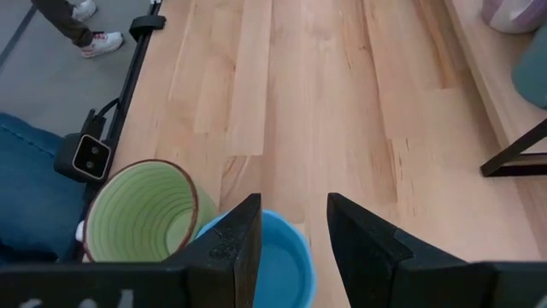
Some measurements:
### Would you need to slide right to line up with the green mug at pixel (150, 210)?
No

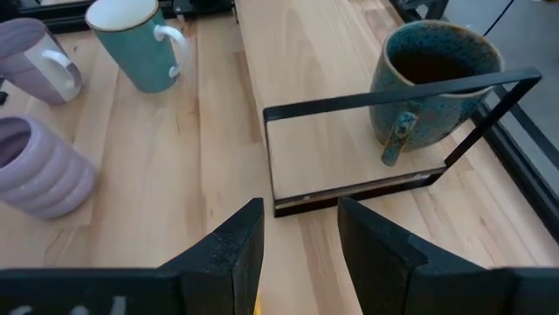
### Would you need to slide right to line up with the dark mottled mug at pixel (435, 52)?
Yes

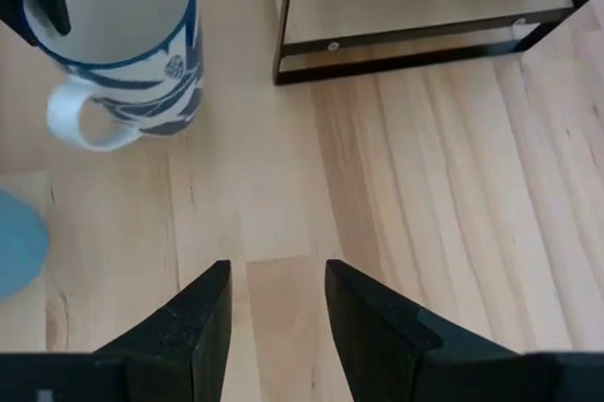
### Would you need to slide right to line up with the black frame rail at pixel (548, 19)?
Yes

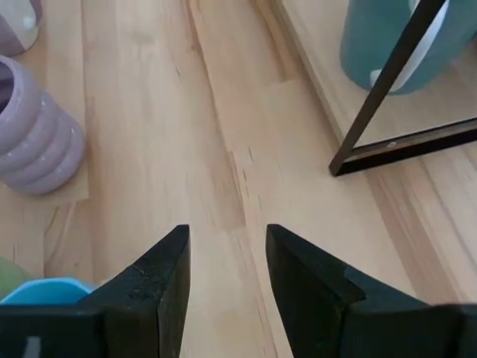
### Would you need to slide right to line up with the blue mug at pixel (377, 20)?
Yes

